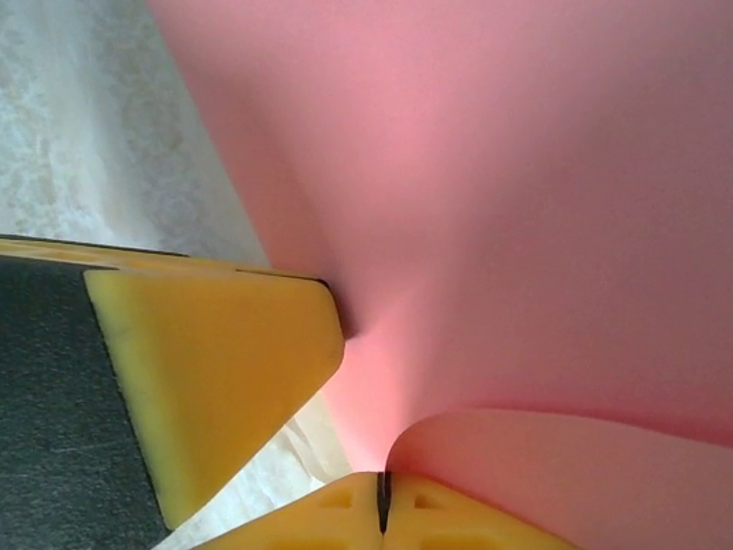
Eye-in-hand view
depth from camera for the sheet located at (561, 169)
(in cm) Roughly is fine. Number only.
6
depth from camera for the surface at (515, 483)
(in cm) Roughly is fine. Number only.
8
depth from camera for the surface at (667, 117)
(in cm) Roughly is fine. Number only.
5
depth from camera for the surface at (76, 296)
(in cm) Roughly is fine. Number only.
6
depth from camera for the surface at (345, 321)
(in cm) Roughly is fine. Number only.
10
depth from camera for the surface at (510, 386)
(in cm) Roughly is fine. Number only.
7
